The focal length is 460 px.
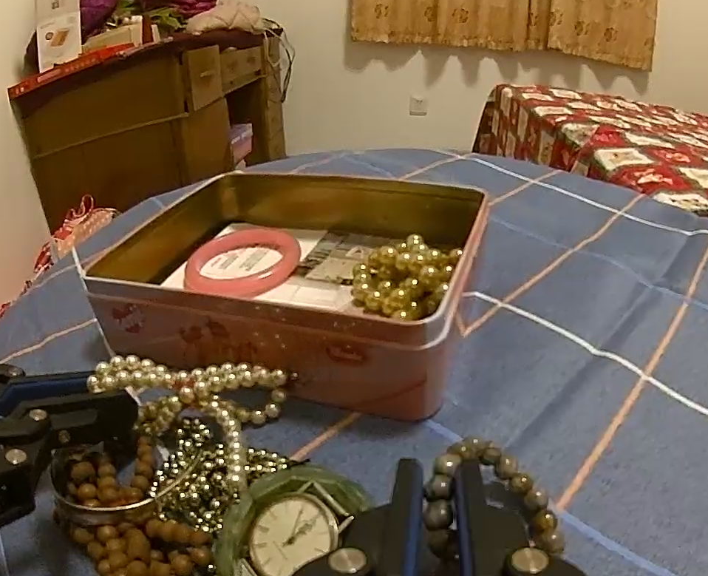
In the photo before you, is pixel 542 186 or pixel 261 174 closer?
pixel 261 174

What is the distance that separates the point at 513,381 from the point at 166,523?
0.16m

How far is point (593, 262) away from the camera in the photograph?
27.7cm

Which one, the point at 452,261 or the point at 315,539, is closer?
the point at 315,539

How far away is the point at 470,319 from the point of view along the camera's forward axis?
23.5 centimetres

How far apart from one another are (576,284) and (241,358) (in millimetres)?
199

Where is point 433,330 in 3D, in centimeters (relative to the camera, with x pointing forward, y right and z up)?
(15.8, 2.8, -1.5)

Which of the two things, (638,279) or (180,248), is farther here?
(180,248)

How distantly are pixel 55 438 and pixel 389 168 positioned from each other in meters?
0.38

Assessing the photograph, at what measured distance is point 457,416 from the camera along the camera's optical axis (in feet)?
0.58

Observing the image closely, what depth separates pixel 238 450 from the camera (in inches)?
6.08

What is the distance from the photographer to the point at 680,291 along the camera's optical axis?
237 millimetres

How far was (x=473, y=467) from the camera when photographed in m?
0.10

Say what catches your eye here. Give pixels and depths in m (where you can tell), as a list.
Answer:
- brown cupboard (137, 129): 1.093 m
- grey bead bracelet (525, 483)
- round table (669, 328): 0.210 m

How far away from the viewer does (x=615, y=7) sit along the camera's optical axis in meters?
1.66

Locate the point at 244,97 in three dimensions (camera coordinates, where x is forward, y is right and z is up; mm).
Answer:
(1772, -482, 813)

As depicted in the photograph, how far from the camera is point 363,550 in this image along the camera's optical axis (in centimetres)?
7.5

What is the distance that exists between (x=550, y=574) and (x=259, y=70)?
2.00m
